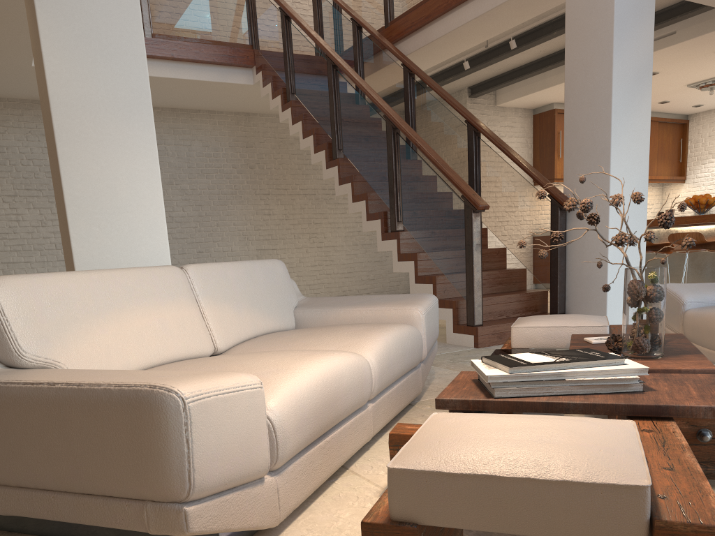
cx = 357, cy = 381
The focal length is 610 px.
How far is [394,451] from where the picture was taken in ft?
6.10

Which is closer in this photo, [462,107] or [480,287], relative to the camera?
[480,287]

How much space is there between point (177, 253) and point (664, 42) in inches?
261

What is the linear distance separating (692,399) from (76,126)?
2736mm

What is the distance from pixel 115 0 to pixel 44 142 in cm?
587

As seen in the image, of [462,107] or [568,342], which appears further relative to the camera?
[462,107]

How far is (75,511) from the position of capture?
53.3 inches

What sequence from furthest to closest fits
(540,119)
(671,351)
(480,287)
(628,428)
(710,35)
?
(540,119) → (710,35) → (480,287) → (671,351) → (628,428)

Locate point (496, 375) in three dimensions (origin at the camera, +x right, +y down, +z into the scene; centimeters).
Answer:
(34, -1, 150)

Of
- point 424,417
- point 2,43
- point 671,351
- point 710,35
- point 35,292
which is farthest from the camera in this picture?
point 710,35

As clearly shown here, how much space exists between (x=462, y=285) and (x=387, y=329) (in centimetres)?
228

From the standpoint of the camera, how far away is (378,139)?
542 centimetres

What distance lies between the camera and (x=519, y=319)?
9.41ft

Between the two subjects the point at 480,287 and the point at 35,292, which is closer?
the point at 35,292

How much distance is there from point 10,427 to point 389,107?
470 cm

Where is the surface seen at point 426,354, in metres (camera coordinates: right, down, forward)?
(0.35, -0.14, 3.06)

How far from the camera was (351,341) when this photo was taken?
2.40 m

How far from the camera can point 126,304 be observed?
2101 mm

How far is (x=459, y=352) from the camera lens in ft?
14.6

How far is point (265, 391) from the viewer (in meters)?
1.64

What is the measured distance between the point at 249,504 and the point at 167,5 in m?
7.30

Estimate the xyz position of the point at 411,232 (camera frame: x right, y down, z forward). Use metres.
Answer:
(0.46, -1.27, 5.19)

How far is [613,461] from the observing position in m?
0.95
